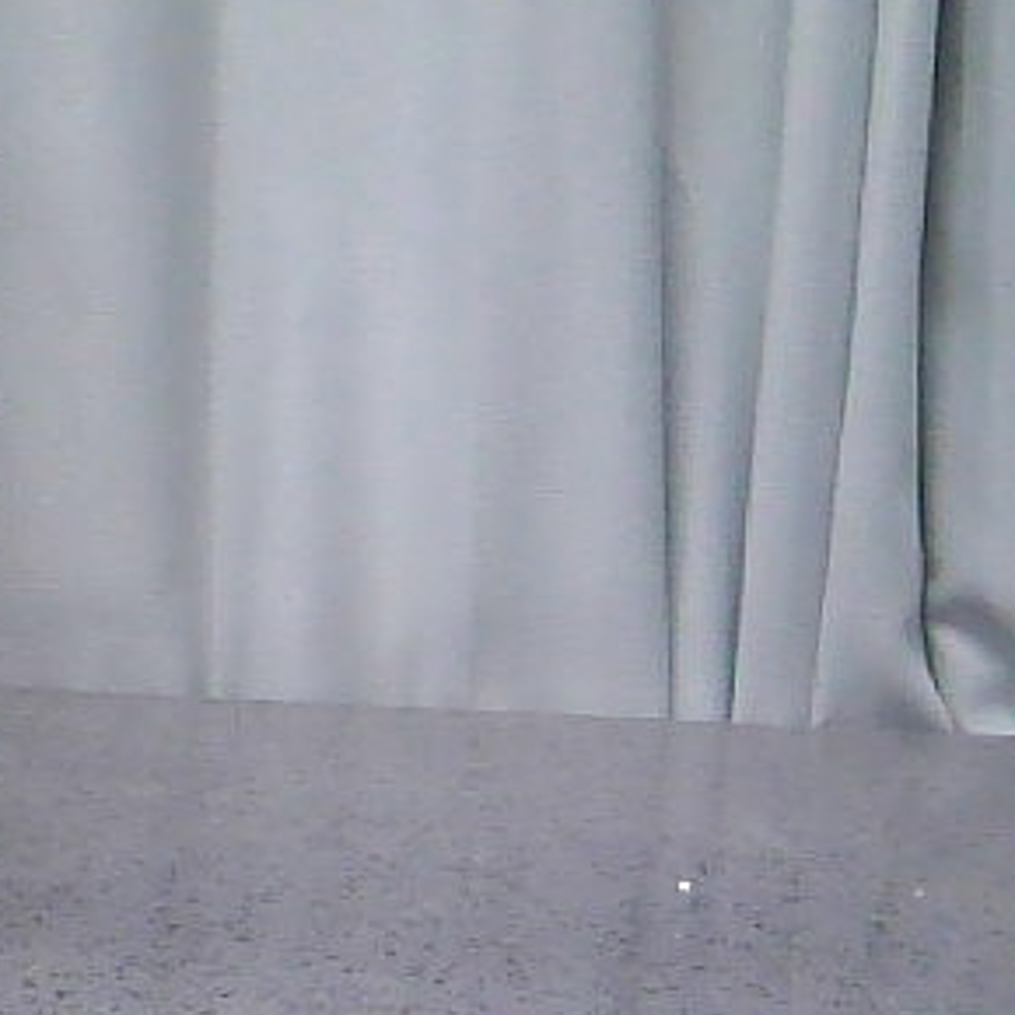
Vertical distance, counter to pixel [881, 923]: 0 millimeters.
